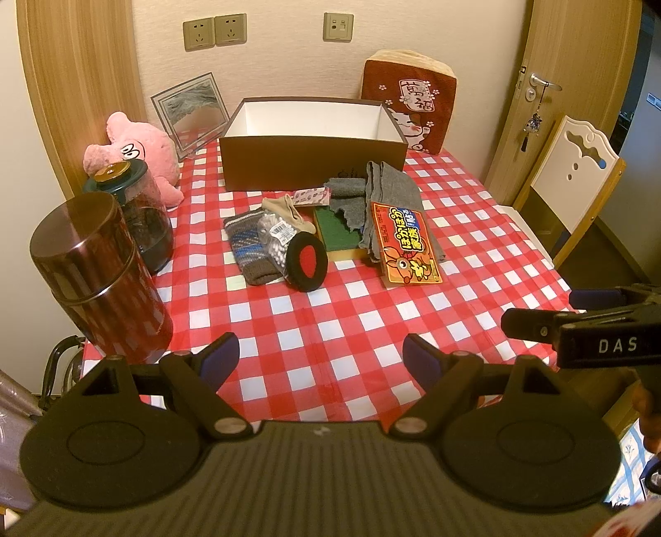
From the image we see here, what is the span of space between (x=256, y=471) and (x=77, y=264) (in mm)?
252

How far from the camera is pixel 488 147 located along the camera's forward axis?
3.646 ft

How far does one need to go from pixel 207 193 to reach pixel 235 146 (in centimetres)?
11.9

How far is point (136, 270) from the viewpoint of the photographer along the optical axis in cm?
27.2

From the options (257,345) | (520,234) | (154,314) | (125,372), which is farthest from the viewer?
(520,234)

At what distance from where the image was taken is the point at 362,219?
0.47 m

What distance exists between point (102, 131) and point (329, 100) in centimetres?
51.2

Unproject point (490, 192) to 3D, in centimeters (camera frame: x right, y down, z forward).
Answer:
(72.2, -29.9, 115.0)

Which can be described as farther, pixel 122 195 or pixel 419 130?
pixel 419 130

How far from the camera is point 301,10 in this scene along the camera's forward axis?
2.037 feet

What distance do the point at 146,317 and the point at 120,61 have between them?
1.987 ft

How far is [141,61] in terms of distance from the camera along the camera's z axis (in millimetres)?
597

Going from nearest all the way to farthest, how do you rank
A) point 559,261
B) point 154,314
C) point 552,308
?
1. point 154,314
2. point 552,308
3. point 559,261

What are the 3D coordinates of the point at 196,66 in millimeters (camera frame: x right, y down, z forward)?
(-339, -534, 666)

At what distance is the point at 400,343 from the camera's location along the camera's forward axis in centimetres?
37.0

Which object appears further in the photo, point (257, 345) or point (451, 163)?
point (451, 163)

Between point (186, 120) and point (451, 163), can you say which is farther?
point (451, 163)

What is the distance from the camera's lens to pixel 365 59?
2.514 ft

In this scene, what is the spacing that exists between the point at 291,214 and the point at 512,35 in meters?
1.09

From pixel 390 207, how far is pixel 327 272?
0.491 feet

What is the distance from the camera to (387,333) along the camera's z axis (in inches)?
15.00

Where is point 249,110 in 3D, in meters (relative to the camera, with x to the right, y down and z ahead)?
(-0.174, -0.372, 0.679)

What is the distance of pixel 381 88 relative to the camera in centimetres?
65.1
